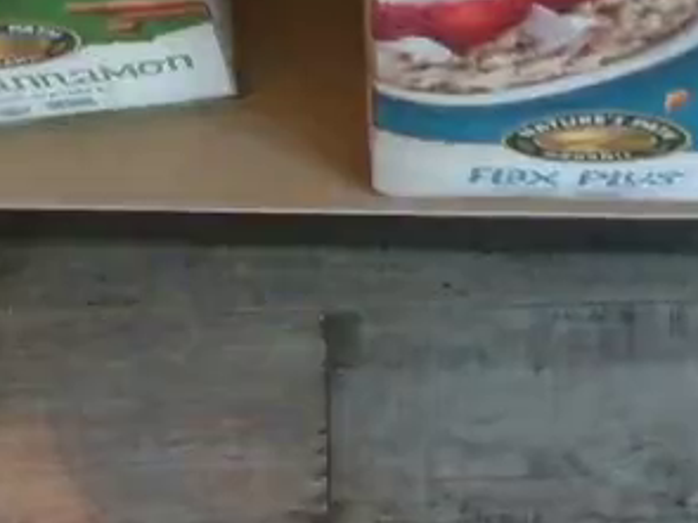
Where along the depth axis is the point at column 540, row 356, counting from the camera, in cm? Roughly 54.4 cm.
Depth estimate for the point at column 533, row 292, please. Answer in cm. Roughly 54.8 cm.
Assess if the point at column 479, row 424 is at a larger distance from the camera than the point at column 398, row 100. Yes.
the camera and the point at column 372, row 207 less than 21 cm apart? No.
